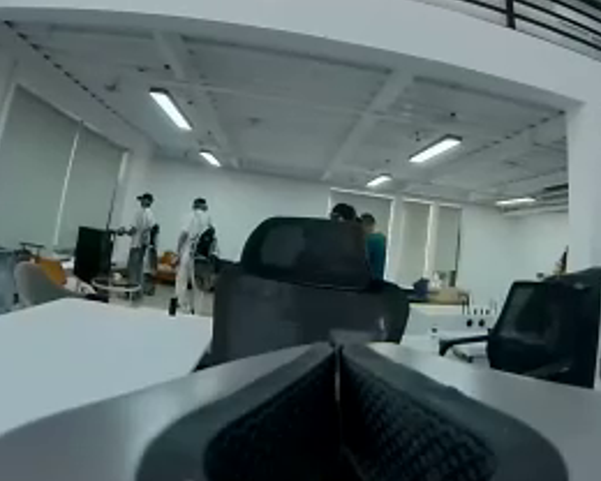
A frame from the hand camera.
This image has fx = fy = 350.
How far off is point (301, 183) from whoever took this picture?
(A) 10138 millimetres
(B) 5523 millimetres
(B) 5523 millimetres
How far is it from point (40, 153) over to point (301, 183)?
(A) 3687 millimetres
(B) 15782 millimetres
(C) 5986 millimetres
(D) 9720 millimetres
(A) 3687 millimetres
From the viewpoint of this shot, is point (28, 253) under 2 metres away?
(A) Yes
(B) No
(B) No
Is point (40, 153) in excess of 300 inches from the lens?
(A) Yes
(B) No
(B) No
